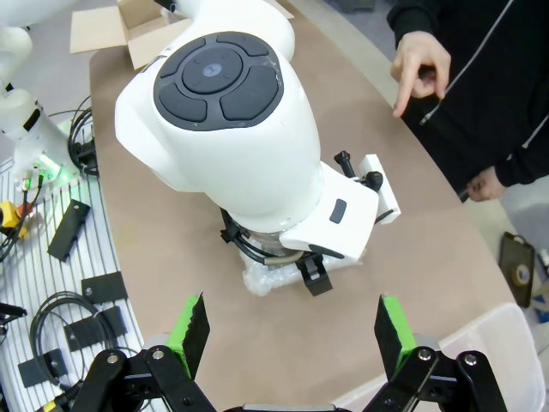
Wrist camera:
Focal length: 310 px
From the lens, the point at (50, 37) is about 217.0 cm away.
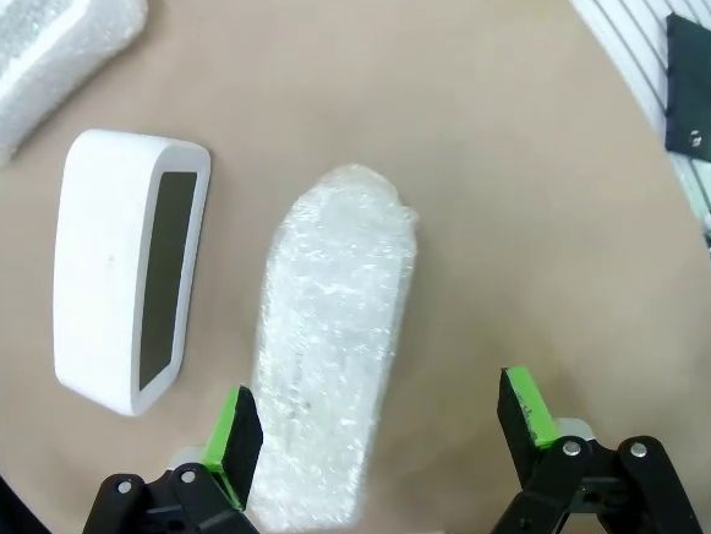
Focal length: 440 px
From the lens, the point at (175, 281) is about 21.6 cm away.
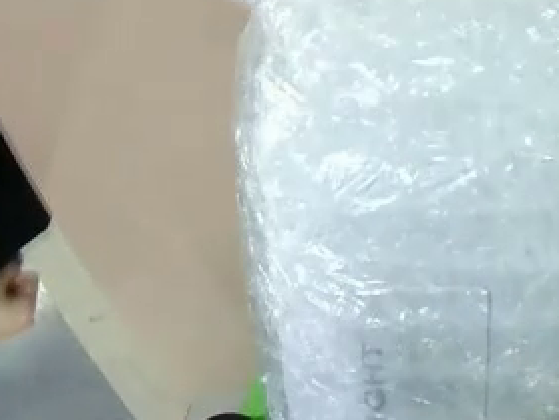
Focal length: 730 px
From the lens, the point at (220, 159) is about 48.9 cm away.
